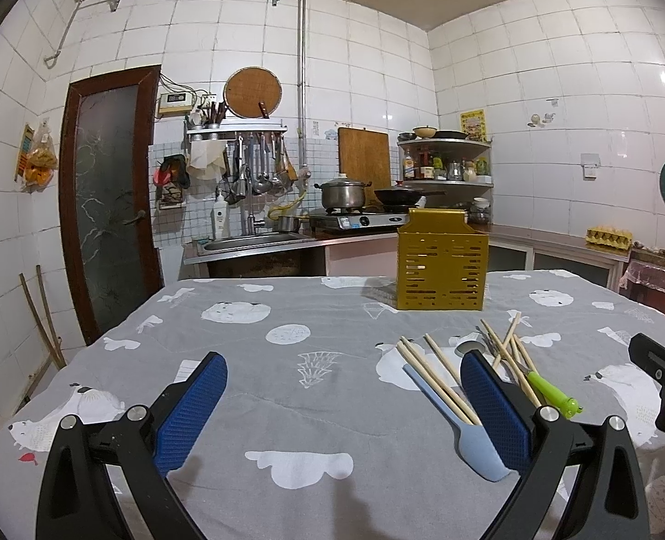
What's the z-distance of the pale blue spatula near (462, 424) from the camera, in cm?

19.9

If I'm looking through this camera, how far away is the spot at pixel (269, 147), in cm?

156.3

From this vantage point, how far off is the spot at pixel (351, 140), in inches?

72.2

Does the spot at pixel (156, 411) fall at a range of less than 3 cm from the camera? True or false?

false

